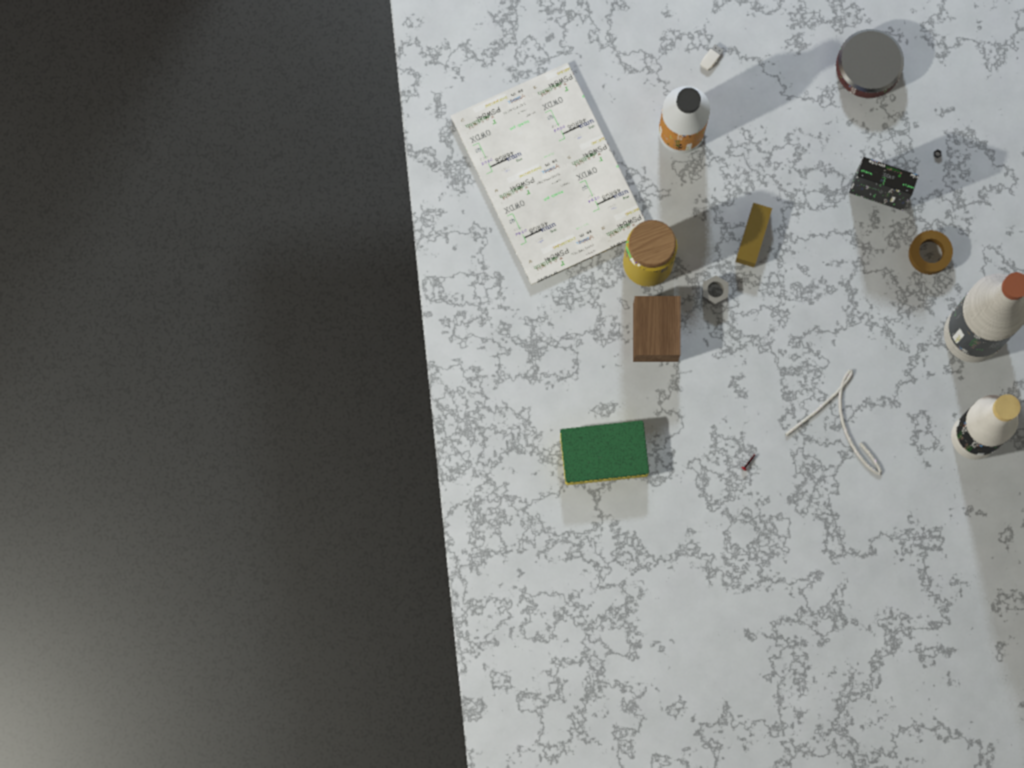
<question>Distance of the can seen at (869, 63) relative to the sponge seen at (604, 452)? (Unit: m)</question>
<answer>A string stretched from the sponge seen at (604, 452) to the can seen at (869, 63) would measure 0.61 m.</answer>
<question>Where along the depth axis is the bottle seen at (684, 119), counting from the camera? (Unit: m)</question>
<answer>As far as I can tell, the bottle seen at (684, 119) is 3.36 m from the camera.</answer>
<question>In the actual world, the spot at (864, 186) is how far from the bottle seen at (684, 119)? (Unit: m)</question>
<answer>The estimated distance from the bottle seen at (684, 119) to the spot at (864, 186) is 0.25 m.</answer>
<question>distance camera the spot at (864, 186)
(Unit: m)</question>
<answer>The range from the camera to the spot at (864, 186) is 3.42 m.</answer>
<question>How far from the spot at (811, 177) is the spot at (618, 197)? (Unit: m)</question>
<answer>Going straight from the spot at (618, 197) to the spot at (811, 177) covers 0.25 m.</answer>
